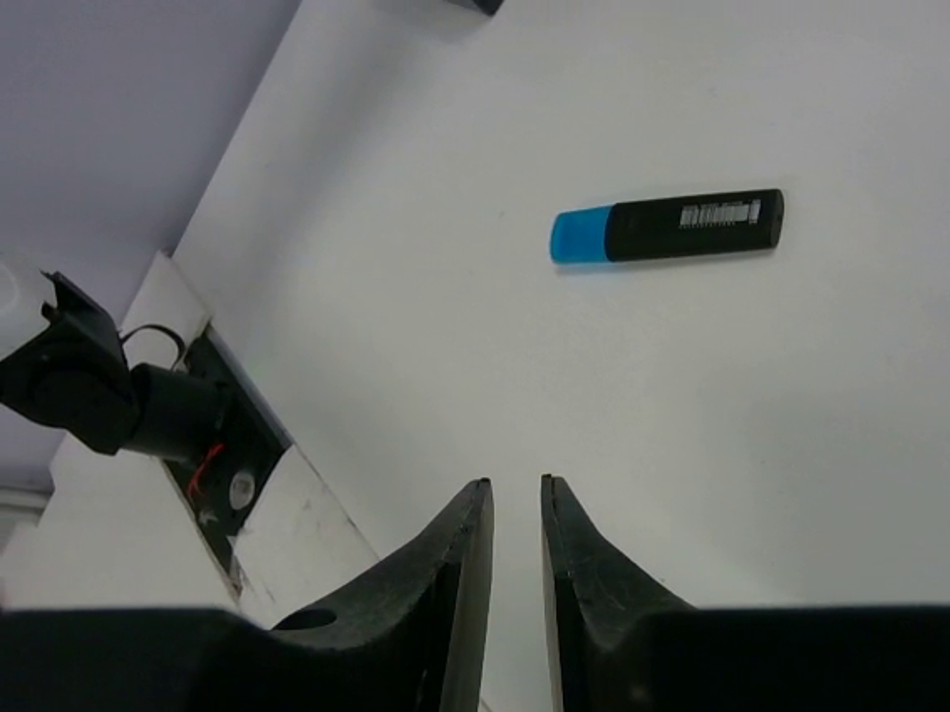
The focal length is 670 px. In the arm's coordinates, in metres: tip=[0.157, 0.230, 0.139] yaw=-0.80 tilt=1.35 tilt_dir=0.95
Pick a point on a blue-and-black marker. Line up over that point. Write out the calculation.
Blue-and-black marker: at (727, 221)
Where the gripper would land: (731, 564)
Error right in the picture: about 0.022 m
Error up in the picture: about 0.129 m
Picture right, in the arm's axes = (cos(yaw), sin(yaw)) = (cos(-0.80), sin(-0.80)) = (0.697, -0.717)
Picture up, in the arm's axes = (-sin(yaw), cos(yaw)) = (0.717, 0.697)
Move = error right * picture right + error up * picture up = 0.022 * (0.697, -0.717) + 0.129 * (0.717, 0.697) = (0.108, 0.074) m
New position = tip + move = (0.157, 0.230) + (0.108, 0.074) = (0.265, 0.304) m
Length of the move = sqrt(0.108^2 + 0.074^2) = 0.131 m
Lined up before the move (within 0.02 m)? 0.131 >= 0.02, so no
